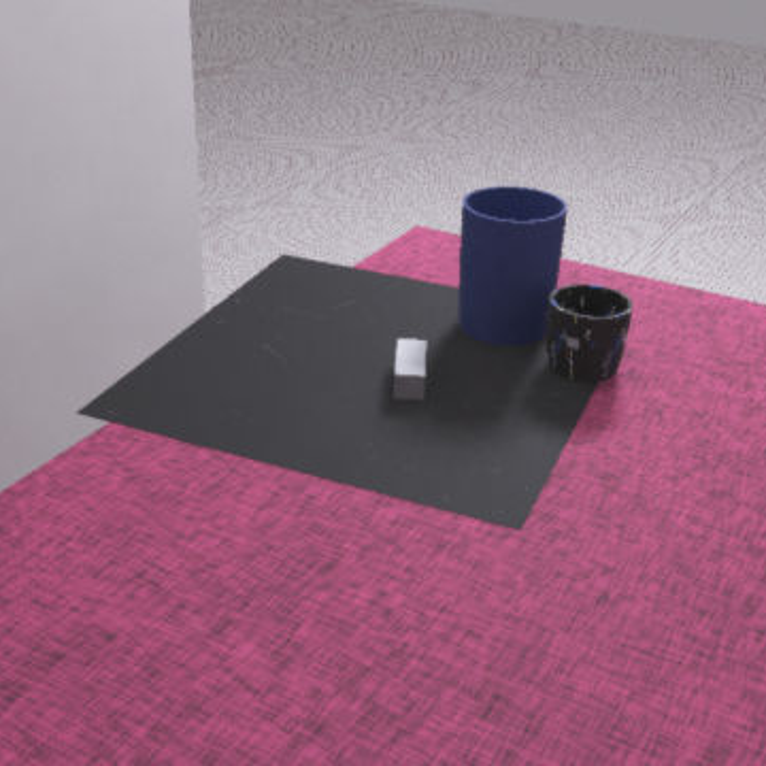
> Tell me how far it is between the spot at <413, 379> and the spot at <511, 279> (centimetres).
14.6
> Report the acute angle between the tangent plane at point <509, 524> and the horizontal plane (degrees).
1
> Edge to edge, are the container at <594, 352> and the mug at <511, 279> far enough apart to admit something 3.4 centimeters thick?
no
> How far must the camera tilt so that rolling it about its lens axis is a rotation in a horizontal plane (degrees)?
61
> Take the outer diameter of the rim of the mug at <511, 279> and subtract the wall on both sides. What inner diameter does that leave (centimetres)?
8.9
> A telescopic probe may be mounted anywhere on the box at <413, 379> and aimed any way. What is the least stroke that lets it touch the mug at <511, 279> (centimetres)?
7.1
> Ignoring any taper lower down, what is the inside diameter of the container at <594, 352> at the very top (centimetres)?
6.6
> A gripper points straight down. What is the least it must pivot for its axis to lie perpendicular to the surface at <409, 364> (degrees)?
1
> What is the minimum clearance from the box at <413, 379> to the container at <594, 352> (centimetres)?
10.9
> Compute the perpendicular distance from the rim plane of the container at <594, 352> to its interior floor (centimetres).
6.0
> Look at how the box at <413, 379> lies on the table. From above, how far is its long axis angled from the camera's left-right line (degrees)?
87
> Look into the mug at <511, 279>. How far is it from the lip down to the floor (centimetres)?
12.1
